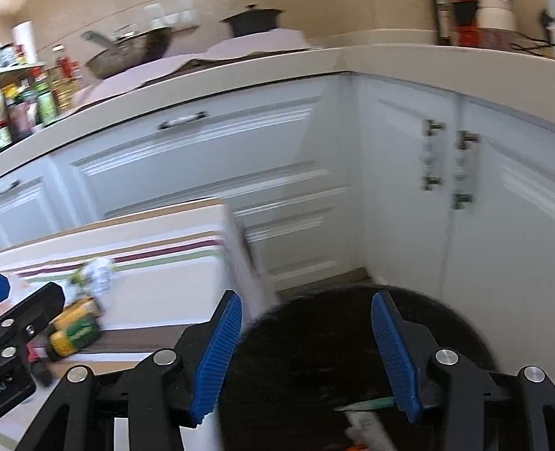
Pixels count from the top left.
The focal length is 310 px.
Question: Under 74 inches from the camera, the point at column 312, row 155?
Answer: Yes.

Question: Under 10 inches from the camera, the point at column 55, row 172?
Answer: No.

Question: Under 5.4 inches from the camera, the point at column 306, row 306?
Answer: No.

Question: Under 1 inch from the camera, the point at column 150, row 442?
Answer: No.

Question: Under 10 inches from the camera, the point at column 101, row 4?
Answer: No.

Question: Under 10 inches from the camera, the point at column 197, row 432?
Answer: Yes.

